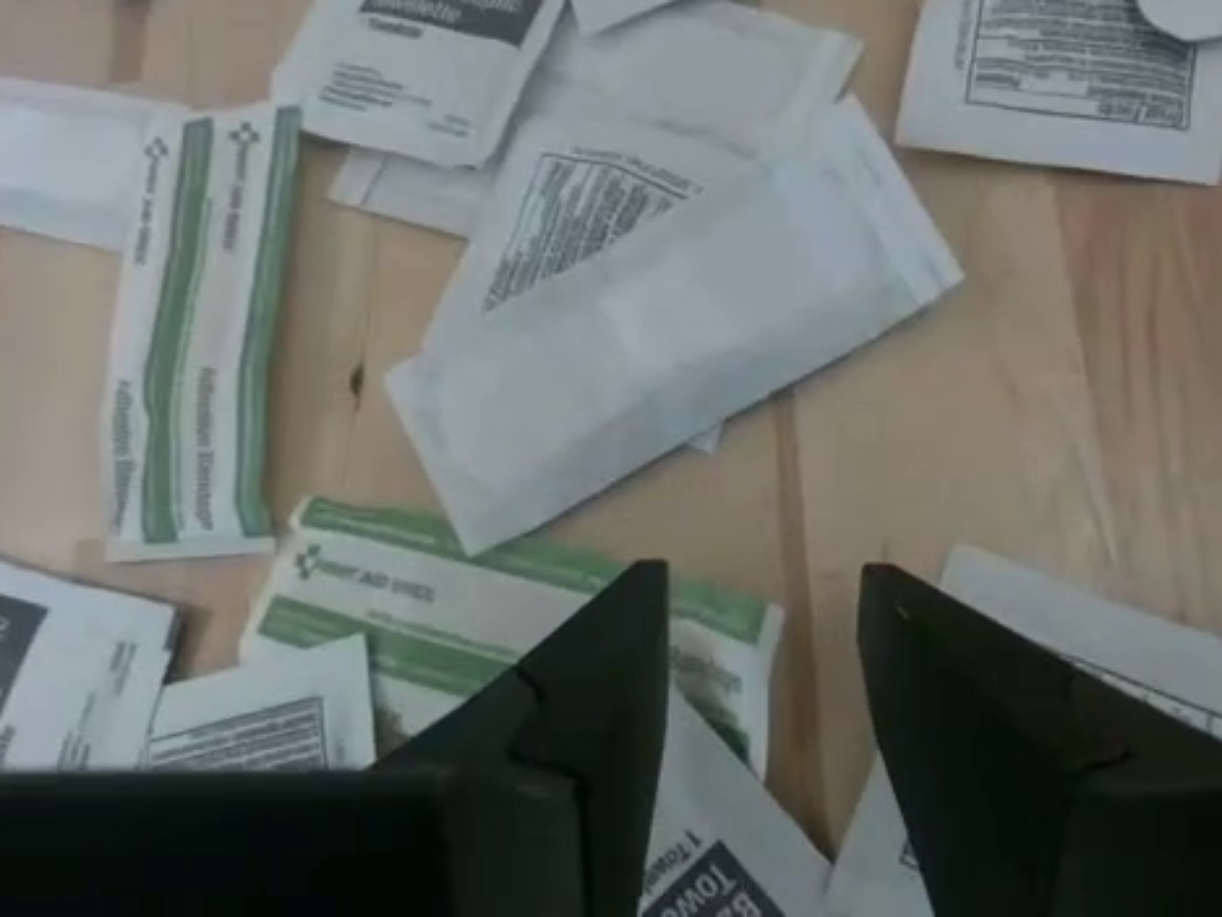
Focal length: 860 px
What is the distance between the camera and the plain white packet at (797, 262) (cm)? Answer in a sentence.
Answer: The z-distance from the camera to the plain white packet at (797, 262) is 13.1 cm.
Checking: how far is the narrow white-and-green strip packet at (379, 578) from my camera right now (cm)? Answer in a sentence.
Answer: The camera sees the narrow white-and-green strip packet at (379, 578) at a depth of 13.4 cm.
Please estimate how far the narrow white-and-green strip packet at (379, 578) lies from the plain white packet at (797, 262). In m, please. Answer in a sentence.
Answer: A string stretched from the narrow white-and-green strip packet at (379, 578) to the plain white packet at (797, 262) would measure 0.081 m.
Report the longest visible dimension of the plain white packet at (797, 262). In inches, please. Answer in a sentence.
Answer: The estimate for the length of the plain white packet at (797, 262) is 3.4 in.
